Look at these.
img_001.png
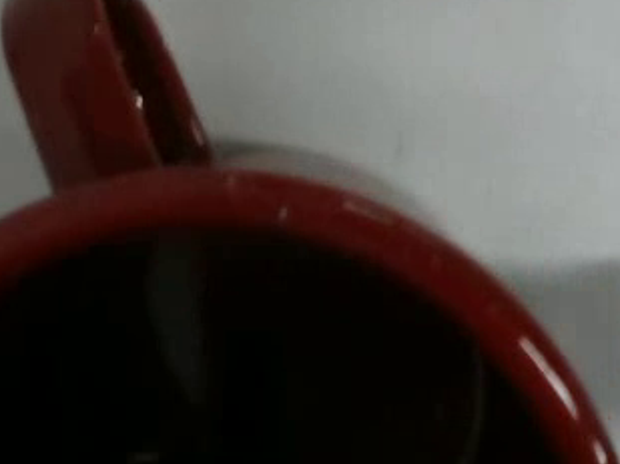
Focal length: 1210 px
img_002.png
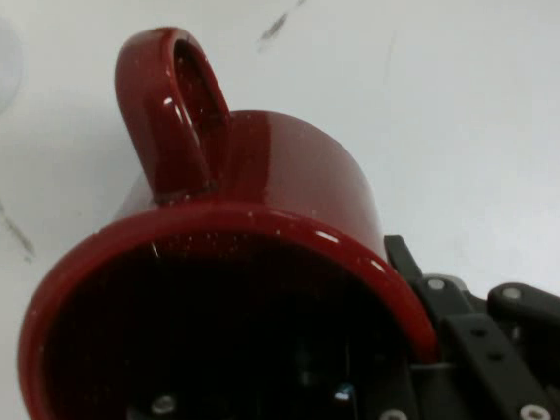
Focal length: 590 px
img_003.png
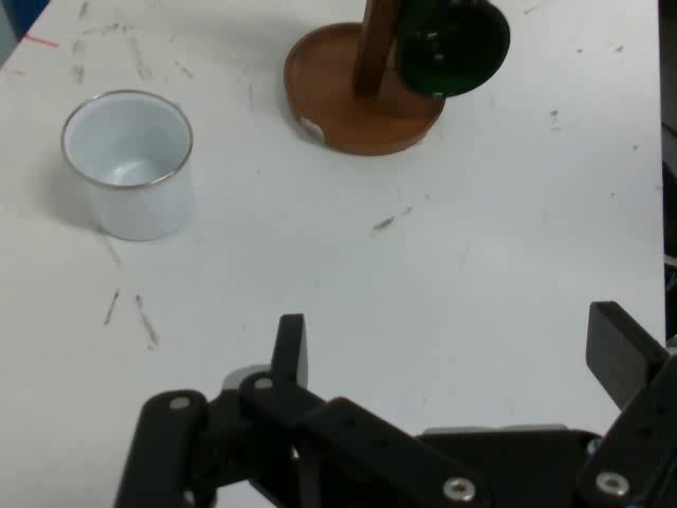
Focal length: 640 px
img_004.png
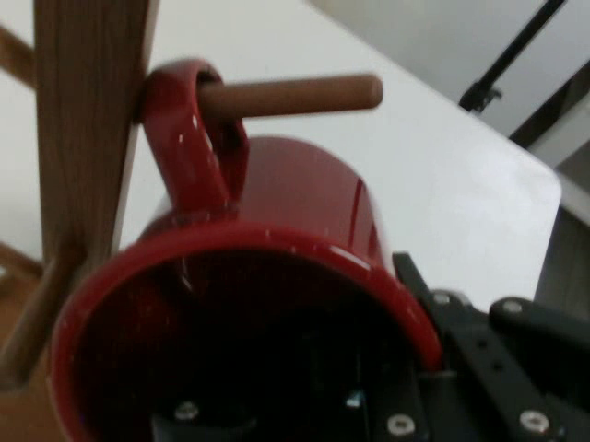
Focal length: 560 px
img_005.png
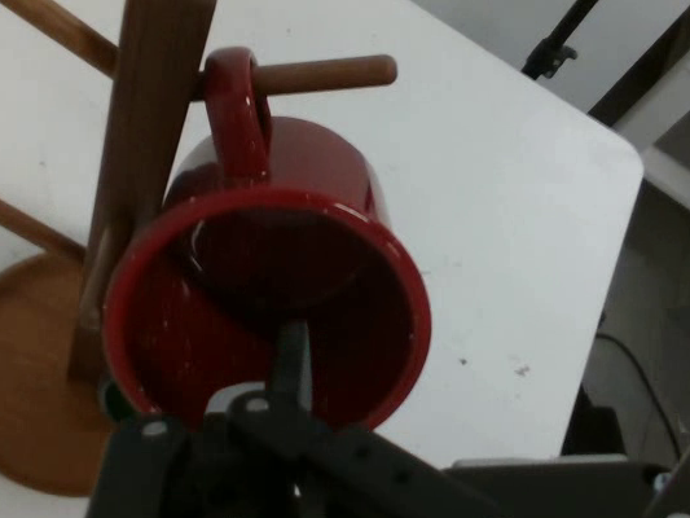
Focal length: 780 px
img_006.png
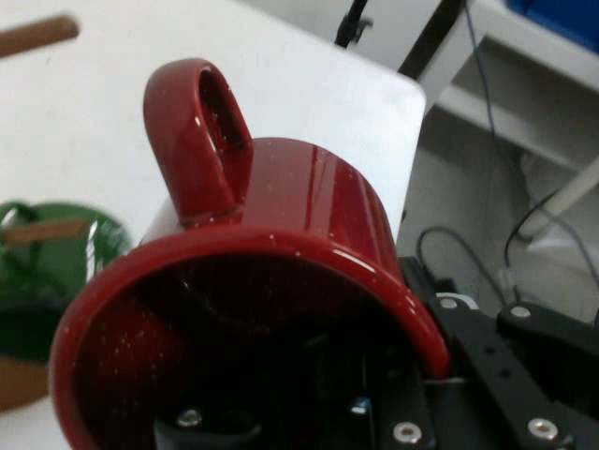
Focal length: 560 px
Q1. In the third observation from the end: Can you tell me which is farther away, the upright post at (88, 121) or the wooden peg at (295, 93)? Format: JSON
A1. {"value": "upright post"}

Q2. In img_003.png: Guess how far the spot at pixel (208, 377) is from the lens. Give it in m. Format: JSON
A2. {"value_m": 0.443}

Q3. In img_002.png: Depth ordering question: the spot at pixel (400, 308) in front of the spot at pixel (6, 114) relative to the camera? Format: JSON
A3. {"value": true}

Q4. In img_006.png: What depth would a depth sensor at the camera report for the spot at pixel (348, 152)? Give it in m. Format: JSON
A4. {"value_m": 0.589}

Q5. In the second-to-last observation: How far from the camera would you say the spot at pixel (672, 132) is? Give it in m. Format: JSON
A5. {"value_m": 1.221}

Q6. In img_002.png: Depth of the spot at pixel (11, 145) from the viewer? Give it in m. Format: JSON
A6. {"value_m": 0.363}

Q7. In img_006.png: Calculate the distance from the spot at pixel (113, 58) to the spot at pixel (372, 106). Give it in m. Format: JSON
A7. {"value_m": 0.274}

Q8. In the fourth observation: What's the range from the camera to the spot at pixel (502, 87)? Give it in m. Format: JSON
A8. {"value_m": 0.965}

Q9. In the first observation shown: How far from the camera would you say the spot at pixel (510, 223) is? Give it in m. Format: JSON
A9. {"value_m": 0.218}

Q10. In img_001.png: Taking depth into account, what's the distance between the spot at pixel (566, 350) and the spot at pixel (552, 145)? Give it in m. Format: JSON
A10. {"value_m": 0.037}

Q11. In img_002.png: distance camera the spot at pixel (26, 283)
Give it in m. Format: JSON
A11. {"value_m": 0.364}

